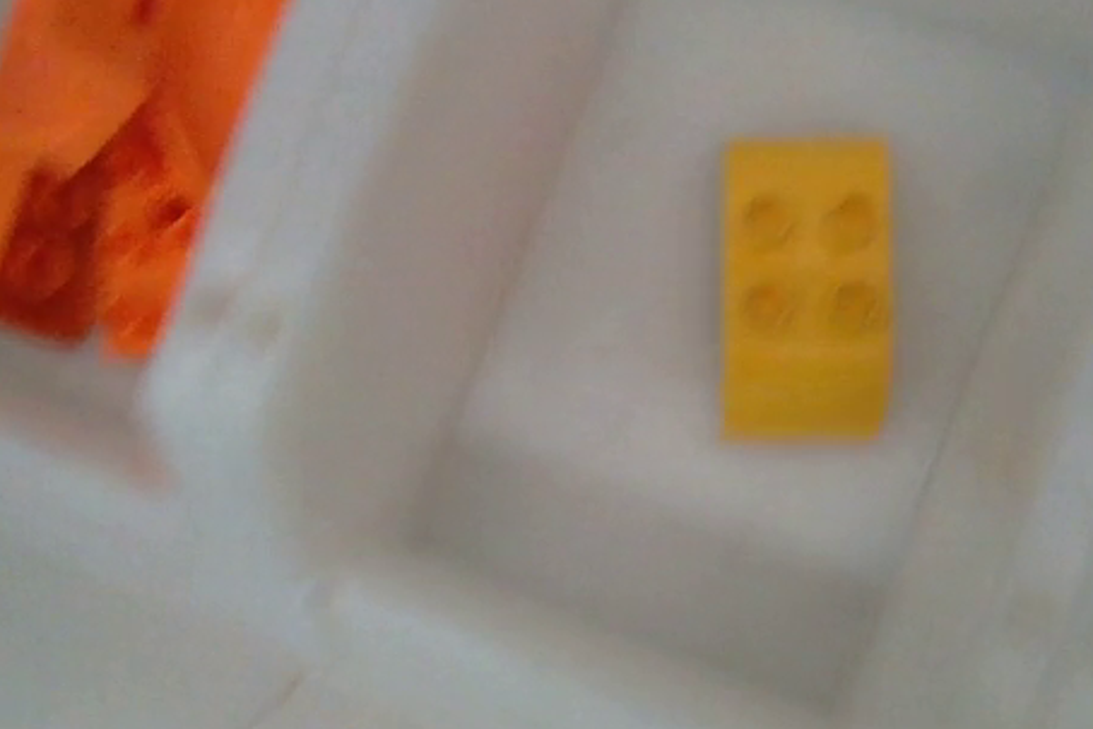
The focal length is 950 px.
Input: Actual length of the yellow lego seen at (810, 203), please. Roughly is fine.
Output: The estimate for the length of the yellow lego seen at (810, 203) is 2 inches.
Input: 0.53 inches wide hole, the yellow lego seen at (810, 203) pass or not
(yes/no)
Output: no
